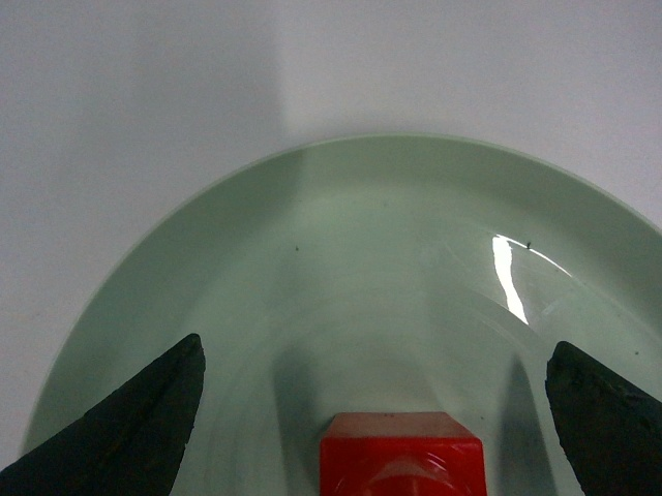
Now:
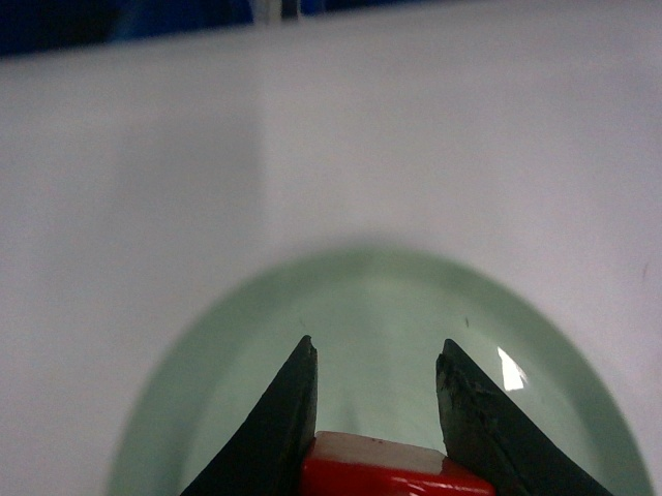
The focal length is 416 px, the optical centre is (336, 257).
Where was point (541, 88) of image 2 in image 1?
out of view
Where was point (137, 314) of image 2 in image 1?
[44, 240]
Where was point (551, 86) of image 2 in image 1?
out of view
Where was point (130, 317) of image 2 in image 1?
[36, 244]
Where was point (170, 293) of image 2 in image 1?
[86, 212]
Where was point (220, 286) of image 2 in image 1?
[151, 199]
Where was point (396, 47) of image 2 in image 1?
out of view
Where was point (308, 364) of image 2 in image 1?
on the gripper
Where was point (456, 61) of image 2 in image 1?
out of view
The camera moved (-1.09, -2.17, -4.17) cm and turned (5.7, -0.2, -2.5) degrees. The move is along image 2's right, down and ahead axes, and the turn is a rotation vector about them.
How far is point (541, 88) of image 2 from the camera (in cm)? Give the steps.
Same point in image 1: out of view, so can't triangulate
Depth by eye ≈ 22.0 cm
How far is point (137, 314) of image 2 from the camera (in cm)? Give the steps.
Same point in image 1: (44, 240)
Lens distortion: small
With the camera's turn undone = (44, 240) rotated by (-5.7, 0.2, 2.5) degrees = (46, 269)
Disparity in x = 46 - 137 = -91 px
Pixels from centre = 46 - 336 = -290 px
Depth = (focal length * move right - pixels from centre * move ahead) / disparity = (416 * (-1.09) - (-290) * (-4.17)) / (-91) = (-453.44 - 1209.3) / (-91) = -1662.74 / (-91) = 18.3 cm
